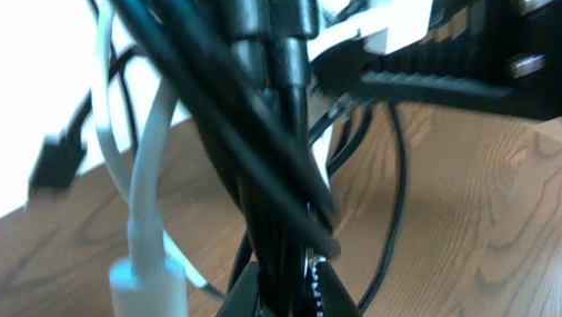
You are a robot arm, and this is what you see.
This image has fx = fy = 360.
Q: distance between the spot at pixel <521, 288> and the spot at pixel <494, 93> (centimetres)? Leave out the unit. 51.7
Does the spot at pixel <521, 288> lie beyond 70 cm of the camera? no
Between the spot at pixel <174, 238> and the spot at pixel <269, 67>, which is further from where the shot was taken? spot at pixel <174, 238>
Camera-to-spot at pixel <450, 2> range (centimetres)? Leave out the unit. 9.6
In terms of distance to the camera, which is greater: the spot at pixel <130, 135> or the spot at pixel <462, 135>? spot at pixel <462, 135>
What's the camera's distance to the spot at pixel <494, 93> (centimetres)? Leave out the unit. 11.2
